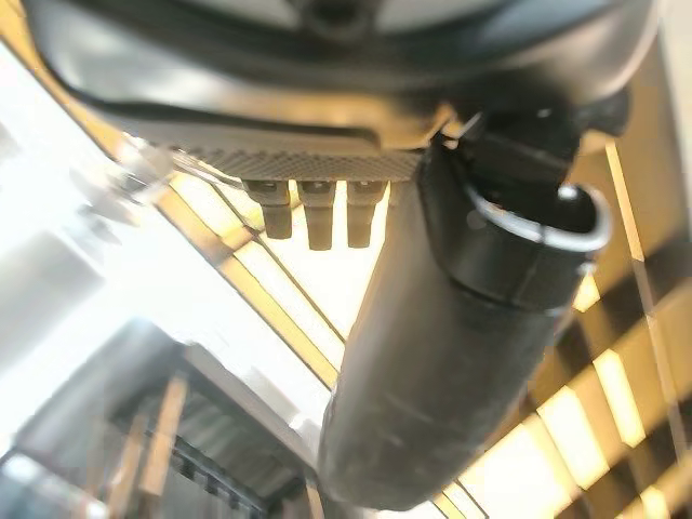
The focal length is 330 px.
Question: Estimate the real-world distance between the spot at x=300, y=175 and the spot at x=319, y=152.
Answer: 1.4 cm

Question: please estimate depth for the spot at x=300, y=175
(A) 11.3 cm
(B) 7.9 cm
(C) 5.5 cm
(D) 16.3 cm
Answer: (B)

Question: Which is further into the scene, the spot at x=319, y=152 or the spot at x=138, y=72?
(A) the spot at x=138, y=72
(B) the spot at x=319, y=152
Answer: (B)

